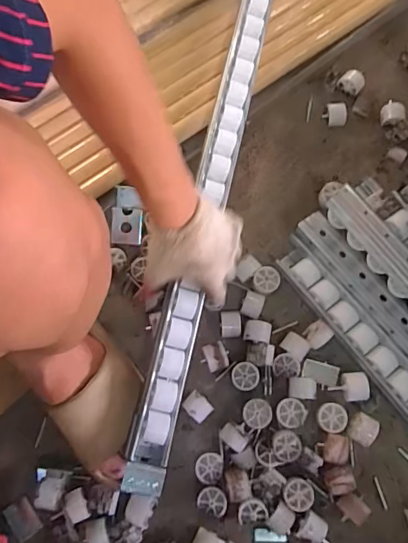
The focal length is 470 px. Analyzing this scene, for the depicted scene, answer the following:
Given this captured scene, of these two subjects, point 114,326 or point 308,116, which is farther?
point 308,116

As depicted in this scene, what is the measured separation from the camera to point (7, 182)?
19.0 cm

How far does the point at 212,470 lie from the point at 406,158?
51.6 centimetres

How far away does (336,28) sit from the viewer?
743mm

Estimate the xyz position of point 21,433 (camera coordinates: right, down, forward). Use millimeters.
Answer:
(-233, 206, 602)

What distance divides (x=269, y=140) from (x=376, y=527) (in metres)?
0.533

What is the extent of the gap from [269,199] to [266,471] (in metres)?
0.367

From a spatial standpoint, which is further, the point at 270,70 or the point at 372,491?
the point at 270,70

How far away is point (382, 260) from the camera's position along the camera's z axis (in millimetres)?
565

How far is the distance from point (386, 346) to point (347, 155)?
0.288 metres

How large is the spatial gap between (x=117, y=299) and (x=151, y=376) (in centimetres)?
14.5

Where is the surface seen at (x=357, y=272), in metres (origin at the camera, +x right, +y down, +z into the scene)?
(0.193, 0.000, 0.598)

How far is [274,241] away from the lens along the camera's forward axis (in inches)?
26.39

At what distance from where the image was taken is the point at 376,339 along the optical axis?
1.989ft

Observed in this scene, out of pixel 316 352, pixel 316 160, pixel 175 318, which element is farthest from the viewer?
pixel 316 160

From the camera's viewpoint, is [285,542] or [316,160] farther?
[316,160]

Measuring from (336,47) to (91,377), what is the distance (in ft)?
2.009

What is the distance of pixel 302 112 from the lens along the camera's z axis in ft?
2.362

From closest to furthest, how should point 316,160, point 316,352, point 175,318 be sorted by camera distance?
point 175,318
point 316,352
point 316,160

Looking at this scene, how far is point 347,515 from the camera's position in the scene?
0.568 meters

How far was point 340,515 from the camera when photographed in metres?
0.572

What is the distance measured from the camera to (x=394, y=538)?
0.579 metres

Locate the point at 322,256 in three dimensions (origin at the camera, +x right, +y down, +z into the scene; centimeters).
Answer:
(15.1, -1.9, 60.5)
